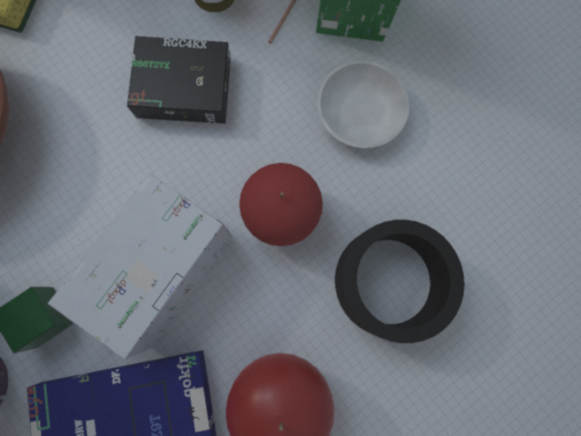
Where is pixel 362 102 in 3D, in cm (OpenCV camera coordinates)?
(7.0, -11.2, 42.7)

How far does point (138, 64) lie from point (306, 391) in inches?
12.32

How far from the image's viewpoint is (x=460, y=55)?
1.455 feet

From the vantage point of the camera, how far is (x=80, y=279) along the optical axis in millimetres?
325

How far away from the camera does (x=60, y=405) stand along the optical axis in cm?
35.4

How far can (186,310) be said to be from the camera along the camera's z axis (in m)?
0.393

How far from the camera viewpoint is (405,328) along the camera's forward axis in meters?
0.350

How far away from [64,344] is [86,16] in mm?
313

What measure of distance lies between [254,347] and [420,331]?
0.143m

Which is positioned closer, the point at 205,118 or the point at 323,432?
the point at 323,432

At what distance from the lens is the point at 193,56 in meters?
0.402

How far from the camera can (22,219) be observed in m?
0.401

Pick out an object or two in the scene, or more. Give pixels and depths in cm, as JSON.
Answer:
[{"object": "box", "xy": [179, 80], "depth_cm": 39.8}, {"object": "block", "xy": [31, 319], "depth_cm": 35.1}]

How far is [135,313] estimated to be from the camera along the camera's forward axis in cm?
32.2

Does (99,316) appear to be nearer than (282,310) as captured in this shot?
Yes

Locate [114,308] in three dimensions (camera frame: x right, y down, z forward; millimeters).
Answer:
(-128, 66, 322)

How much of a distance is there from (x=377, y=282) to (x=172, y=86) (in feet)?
0.840

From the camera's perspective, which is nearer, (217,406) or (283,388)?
(283,388)
